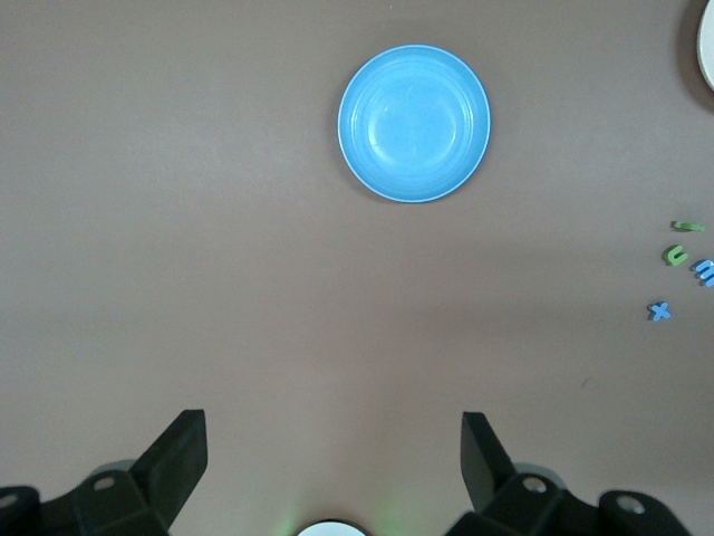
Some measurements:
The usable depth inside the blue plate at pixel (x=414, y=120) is 18 millimeters.
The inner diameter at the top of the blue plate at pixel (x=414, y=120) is 188 millimeters.
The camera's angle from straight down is 10 degrees.
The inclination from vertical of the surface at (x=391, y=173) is 78 degrees.
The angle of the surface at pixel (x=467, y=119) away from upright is 71 degrees.
